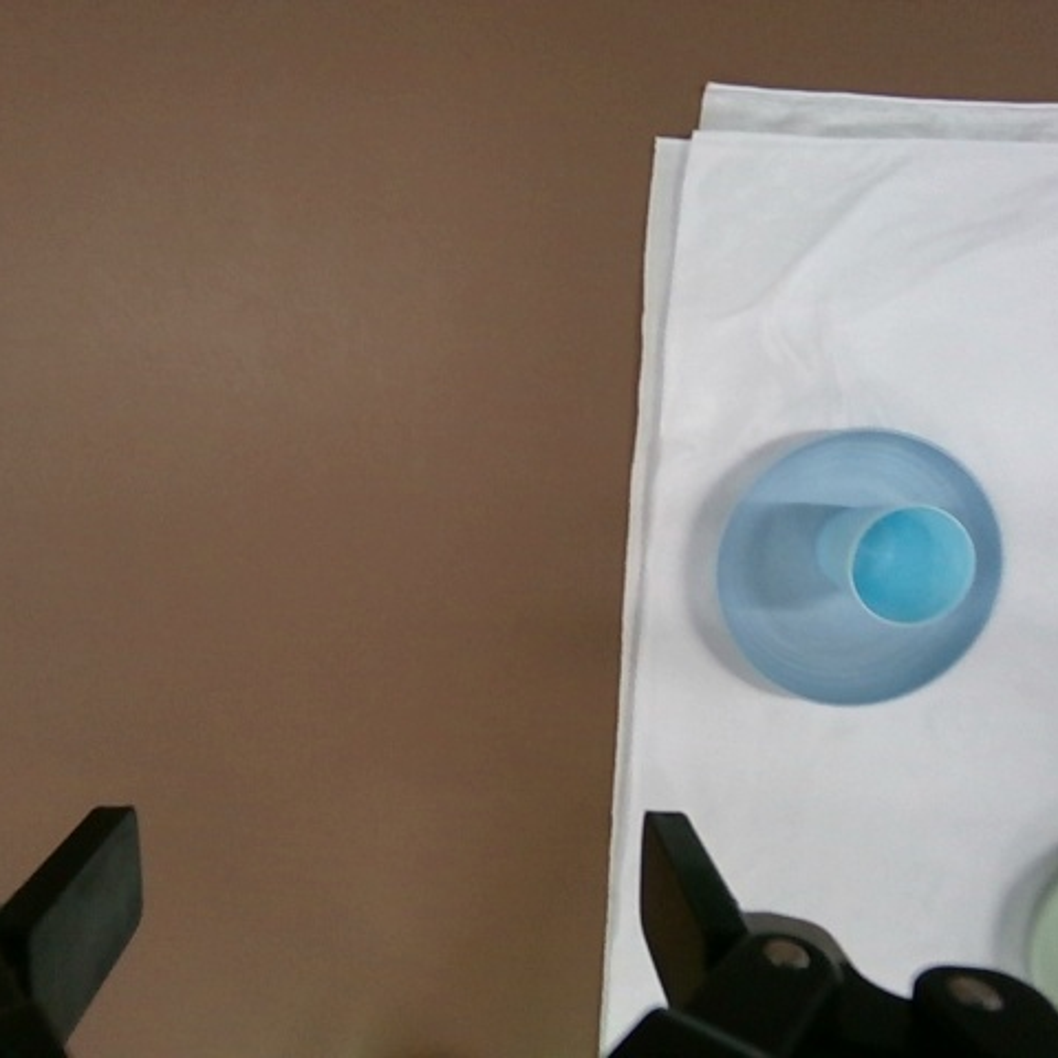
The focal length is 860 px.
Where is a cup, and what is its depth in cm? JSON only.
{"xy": [904, 560], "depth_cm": 57.2}
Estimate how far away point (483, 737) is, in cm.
64.7
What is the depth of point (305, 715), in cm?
65.3
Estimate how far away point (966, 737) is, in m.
0.62
